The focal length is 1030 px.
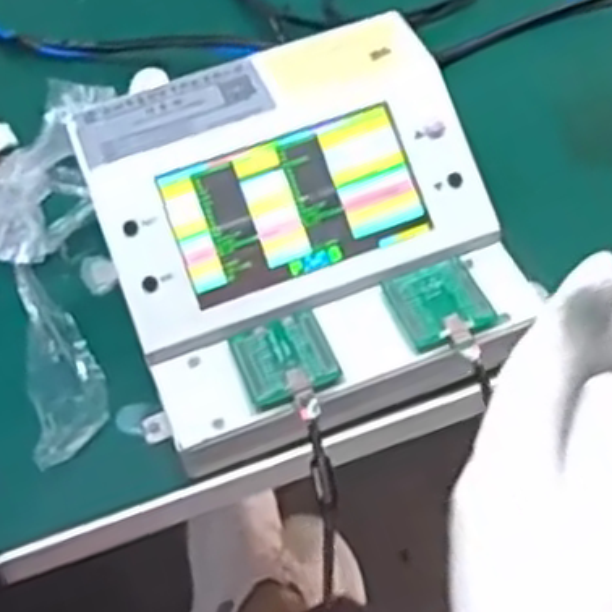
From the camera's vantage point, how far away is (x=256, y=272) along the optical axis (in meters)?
0.459

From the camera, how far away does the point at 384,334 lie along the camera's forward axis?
1.463 feet

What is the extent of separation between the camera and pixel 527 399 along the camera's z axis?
31.6cm

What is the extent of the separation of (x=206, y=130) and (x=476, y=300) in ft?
0.466

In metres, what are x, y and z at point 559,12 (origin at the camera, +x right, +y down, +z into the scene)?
(0.153, -0.177, 0.617)

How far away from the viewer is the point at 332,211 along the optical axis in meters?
0.466

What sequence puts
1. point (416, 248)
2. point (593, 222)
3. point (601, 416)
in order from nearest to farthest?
point (601, 416), point (416, 248), point (593, 222)

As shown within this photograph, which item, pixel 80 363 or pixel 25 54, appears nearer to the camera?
pixel 80 363

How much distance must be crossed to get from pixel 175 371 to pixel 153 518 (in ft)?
0.238

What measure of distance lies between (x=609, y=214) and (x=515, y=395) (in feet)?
0.755

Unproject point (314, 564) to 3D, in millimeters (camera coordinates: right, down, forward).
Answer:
(9, 257, 1045)

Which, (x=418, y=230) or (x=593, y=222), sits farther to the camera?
(x=593, y=222)

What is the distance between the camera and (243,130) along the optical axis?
1.524 feet

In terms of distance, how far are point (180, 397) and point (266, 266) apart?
0.228 feet

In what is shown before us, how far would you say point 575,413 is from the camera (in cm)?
30.7

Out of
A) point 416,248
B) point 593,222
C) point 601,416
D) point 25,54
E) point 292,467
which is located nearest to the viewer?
point 601,416

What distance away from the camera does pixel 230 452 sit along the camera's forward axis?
43.8cm

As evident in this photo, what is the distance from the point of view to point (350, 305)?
45.8 cm

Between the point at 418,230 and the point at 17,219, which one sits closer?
the point at 418,230

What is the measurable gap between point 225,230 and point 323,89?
0.265 ft

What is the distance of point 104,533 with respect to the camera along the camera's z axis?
1.274ft

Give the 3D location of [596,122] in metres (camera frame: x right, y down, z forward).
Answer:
(0.157, -0.099, 0.556)

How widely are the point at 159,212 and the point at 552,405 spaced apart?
0.210 metres
